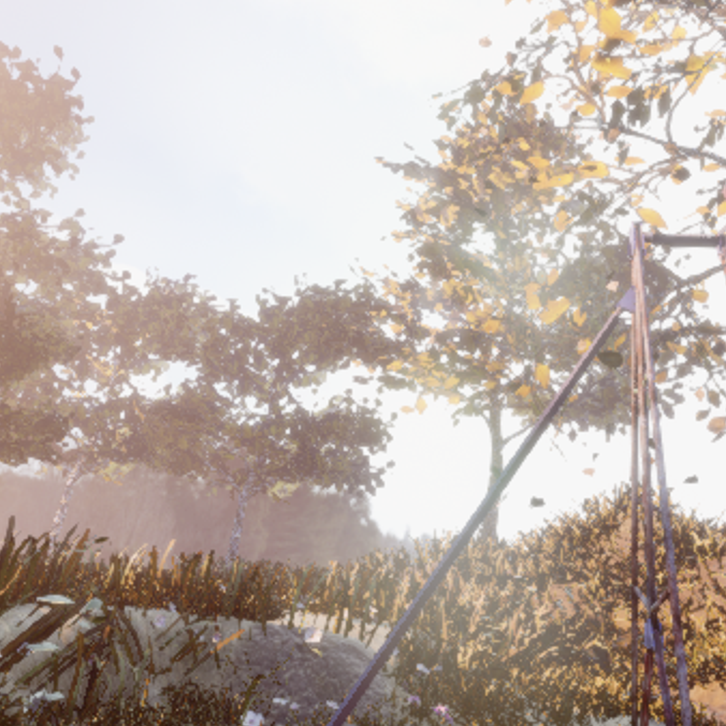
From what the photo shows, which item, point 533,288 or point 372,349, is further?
point 372,349

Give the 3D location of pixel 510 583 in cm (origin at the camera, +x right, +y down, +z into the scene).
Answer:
(442, 615, 2107)

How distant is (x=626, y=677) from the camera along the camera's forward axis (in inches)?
608

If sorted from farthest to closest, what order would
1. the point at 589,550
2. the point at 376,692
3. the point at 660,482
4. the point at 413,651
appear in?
1. the point at 589,550
2. the point at 413,651
3. the point at 376,692
4. the point at 660,482

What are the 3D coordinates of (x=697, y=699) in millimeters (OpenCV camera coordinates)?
(7347, 7095, 15772)

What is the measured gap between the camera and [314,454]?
41.8 m

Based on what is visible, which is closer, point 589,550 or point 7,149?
point 589,550

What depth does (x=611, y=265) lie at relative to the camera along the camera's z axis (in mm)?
42149

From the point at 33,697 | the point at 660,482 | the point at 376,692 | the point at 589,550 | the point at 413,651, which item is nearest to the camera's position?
the point at 660,482

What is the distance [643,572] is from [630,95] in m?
13.5

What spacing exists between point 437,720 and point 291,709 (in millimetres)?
2188

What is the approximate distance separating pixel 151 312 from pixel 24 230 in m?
14.5

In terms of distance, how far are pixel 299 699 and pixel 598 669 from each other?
8.00 m

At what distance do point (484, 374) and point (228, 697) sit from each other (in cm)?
3160

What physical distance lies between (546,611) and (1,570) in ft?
43.6

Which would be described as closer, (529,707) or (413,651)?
(529,707)

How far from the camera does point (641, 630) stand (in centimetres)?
1772

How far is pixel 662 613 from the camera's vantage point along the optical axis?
18880 millimetres

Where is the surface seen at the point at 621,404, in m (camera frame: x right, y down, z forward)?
(16.24, 2.32, 42.36)

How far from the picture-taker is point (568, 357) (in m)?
37.0

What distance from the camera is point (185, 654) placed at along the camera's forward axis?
36.4 feet

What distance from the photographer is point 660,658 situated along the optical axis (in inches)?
269

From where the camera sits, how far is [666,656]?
17.4m
